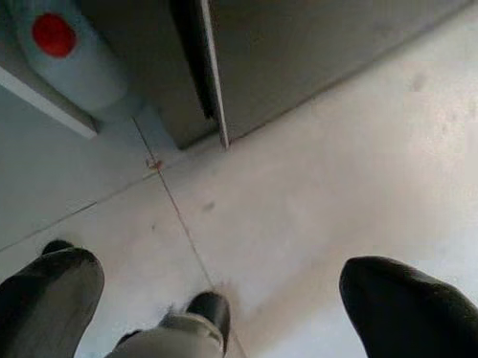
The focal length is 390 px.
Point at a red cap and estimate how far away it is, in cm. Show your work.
Location: (53, 35)
Edge pixels: (40, 48), (65, 23)
Size in the image = √((65 - 40)² + (48 - 23)²) = 35 px
Actual size ≈ 4.2 cm
Distance = focal length × actual size / size in the image = 390 × 4.2 / 35 = 46.8 cm
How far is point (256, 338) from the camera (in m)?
0.616
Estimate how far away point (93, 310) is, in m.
0.104
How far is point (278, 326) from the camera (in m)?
0.614
